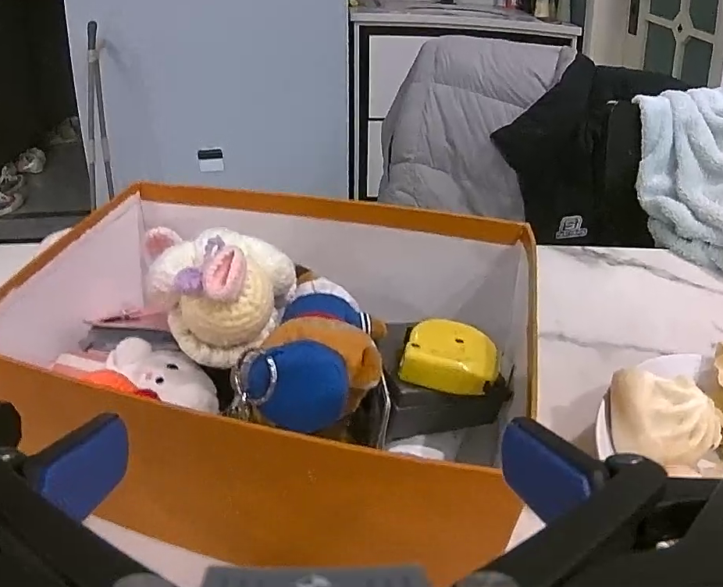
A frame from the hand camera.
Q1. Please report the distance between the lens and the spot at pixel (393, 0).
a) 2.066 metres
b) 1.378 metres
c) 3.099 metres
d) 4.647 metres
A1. a

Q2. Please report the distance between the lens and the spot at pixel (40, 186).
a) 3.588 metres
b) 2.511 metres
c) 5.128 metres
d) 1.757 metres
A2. b

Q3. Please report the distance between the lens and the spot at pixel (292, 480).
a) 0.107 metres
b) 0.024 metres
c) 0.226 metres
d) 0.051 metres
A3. c

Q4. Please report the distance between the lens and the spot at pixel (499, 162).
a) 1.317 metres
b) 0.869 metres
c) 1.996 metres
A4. b

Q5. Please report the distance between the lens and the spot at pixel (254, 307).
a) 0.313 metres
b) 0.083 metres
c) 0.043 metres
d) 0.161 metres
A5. a

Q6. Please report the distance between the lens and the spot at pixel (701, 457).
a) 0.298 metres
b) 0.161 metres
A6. a

